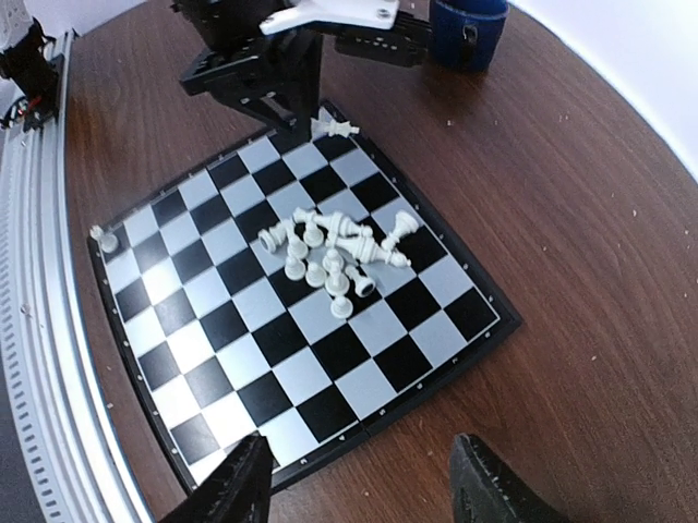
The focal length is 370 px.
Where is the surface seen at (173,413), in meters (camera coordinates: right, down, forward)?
(-0.134, 0.115, 0.237)

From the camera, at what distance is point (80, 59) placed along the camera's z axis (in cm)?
45.1

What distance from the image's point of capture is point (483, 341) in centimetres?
25.7

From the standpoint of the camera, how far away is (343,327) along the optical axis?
0.861 feet

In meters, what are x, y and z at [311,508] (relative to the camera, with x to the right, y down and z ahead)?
(-0.031, 0.182, 0.226)

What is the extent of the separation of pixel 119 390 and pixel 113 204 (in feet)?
0.623

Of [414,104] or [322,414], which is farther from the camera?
[414,104]

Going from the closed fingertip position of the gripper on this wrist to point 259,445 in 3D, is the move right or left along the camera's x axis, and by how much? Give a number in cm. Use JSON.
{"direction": "left", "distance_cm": 2.6}

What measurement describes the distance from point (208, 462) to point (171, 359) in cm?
8.3

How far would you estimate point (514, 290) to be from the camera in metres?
0.288

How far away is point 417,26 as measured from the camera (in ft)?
0.571

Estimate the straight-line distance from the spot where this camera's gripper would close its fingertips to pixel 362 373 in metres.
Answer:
0.160

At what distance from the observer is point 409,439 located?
0.806 feet

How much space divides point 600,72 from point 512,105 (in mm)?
211

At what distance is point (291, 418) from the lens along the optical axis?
0.780 feet

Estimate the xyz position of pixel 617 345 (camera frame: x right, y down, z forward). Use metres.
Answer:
(0.234, 0.078, 0.266)

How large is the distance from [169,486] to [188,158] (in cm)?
30.7

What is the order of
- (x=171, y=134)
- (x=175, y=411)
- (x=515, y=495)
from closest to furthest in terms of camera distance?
(x=515, y=495), (x=175, y=411), (x=171, y=134)

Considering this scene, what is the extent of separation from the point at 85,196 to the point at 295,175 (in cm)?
24.9

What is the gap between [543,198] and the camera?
12.71 inches

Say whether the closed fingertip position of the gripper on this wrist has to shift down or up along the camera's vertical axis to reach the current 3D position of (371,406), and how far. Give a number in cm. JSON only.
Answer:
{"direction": "down", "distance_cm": 4.7}

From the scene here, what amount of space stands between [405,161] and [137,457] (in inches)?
13.89

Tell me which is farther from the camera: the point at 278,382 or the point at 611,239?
the point at 611,239

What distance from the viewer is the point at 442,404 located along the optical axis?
0.837ft

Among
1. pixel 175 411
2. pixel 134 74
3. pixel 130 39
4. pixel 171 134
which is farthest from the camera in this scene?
pixel 130 39

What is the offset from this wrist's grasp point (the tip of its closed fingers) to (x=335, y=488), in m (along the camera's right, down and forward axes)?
(-0.016, 0.112, 0.140)

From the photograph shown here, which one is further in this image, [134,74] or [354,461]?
[134,74]
